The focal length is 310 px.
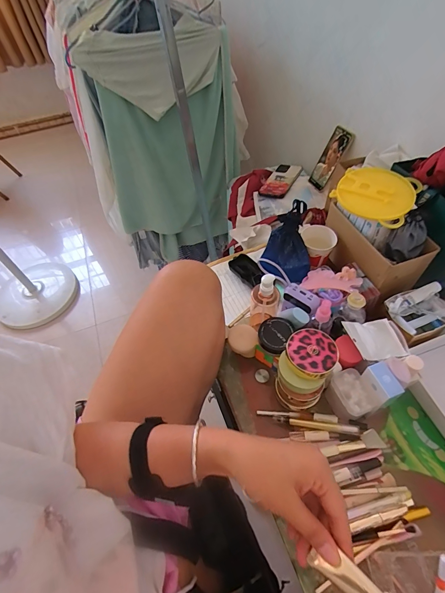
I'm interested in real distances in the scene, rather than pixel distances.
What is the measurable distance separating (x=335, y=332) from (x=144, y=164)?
2.757 ft

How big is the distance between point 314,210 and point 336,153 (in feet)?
0.604

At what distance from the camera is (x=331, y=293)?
0.557 metres

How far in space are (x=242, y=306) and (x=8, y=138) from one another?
2.323m

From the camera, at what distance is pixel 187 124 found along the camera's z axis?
91.8 centimetres

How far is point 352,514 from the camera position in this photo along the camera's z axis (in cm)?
41.7

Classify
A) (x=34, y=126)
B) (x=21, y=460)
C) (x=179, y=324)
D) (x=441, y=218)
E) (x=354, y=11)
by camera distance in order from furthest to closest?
(x=34, y=126) → (x=354, y=11) → (x=441, y=218) → (x=179, y=324) → (x=21, y=460)

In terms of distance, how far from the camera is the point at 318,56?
32.45 inches

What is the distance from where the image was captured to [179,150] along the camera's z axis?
98.7 centimetres

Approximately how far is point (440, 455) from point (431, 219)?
1.273 feet

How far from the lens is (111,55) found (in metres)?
0.741

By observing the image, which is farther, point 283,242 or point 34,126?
point 34,126

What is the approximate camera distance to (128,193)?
3.644ft

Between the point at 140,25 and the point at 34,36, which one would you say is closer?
the point at 140,25

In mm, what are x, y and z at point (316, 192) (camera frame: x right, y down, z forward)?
(265, -294, 874)

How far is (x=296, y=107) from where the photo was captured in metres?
0.981

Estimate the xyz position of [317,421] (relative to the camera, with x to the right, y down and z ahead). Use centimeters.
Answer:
(14.7, 19.5, 48.1)

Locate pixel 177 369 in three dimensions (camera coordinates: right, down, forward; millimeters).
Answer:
(-66, 107, 455)

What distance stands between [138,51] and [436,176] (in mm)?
727

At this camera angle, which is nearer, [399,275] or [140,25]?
[399,275]

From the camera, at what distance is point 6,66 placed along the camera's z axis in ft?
5.137

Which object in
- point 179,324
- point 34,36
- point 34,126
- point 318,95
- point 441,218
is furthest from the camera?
point 34,126

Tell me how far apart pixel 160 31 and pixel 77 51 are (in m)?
0.212
